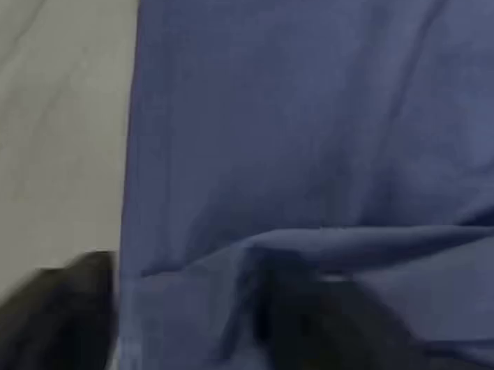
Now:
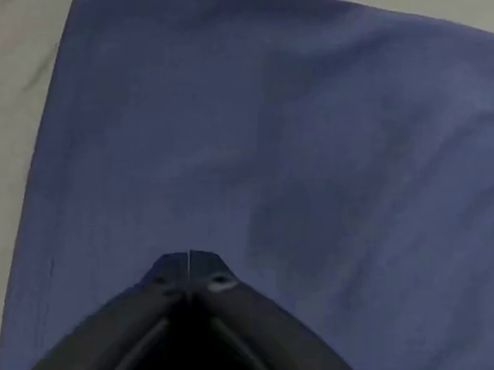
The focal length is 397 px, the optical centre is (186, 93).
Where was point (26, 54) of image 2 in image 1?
[95, 33]
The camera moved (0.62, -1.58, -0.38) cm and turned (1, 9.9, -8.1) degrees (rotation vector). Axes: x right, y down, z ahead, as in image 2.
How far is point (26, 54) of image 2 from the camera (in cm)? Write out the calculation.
In image 1: (95, 33)
Lens distortion: too large to triangulate
Estimated depth ≈ 19.0 cm
